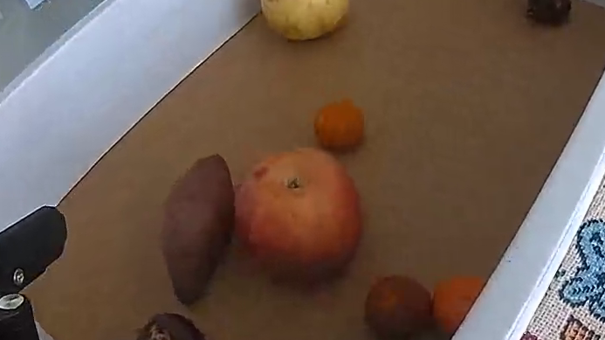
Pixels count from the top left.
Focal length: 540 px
Operator: If the robot visits the small orange @ column 457, row 293 first and then the red apple @ column 297, row 206, which way does it travel between them, right or left?
(A) right
(B) left
Robot: B
Operator: Drawing a vertical line through the small orange @ column 457, row 293, how many of the red apple @ column 297, row 206 and the small orange @ column 457, row 293 lie strictly to its left in the picture: one or none?
(A) one
(B) none
Robot: A
